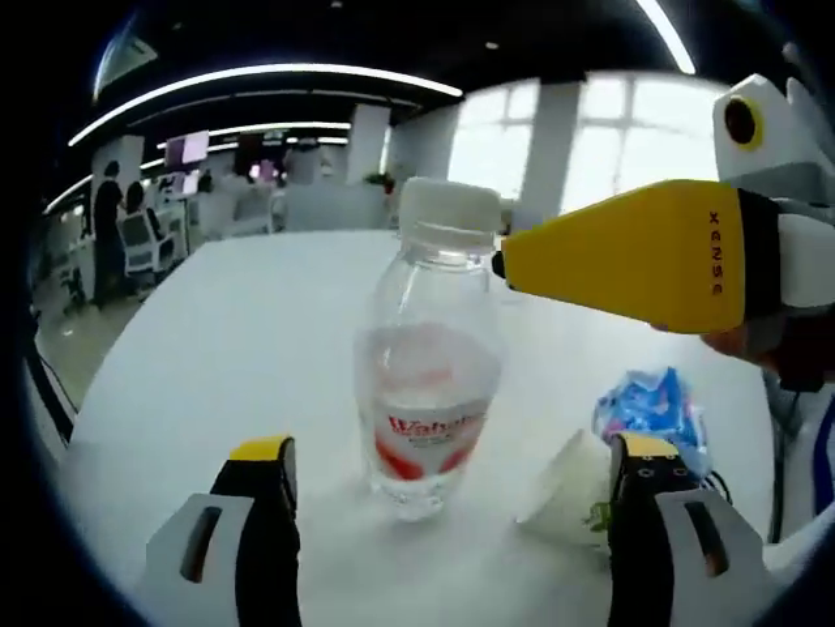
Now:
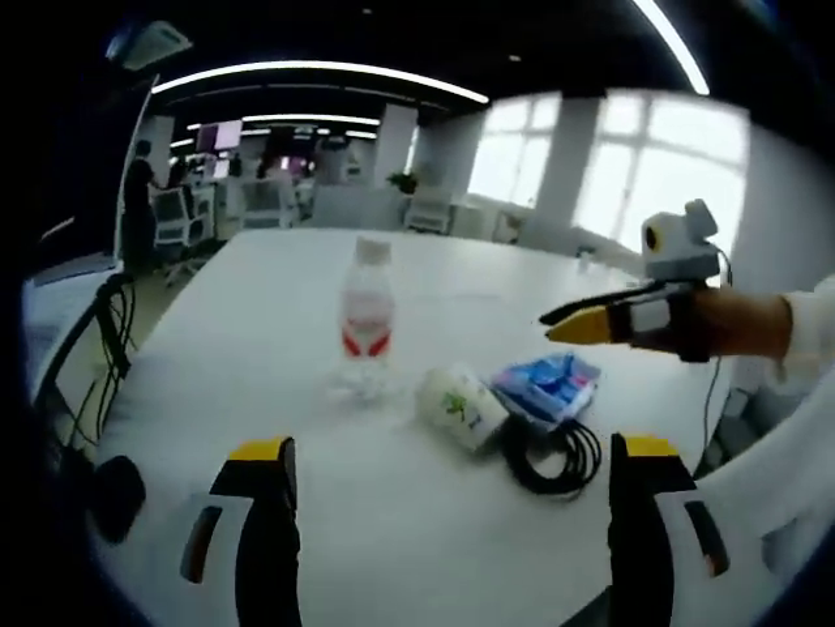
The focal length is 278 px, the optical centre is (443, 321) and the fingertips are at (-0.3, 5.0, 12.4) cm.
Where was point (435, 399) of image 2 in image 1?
[571, 516]
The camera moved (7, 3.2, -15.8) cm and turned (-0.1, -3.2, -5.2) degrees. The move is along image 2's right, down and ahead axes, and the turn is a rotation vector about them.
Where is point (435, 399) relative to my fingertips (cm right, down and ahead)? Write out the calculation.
Same point in image 1: (571, 516)
Lens distortion: too large to triangulate
Estimated depth: about 26.1 cm
Right of the camera: about -0.8 cm
Down from the camera: about 7.5 cm
Offset = (right, down, depth) - fingertips = (-0.8, 7.5, 26.1) - (-0.3, 5.0, 12.4) = (-0.5, 2.5, 13.7) cm
Would the fingertips close on that exact spot? no
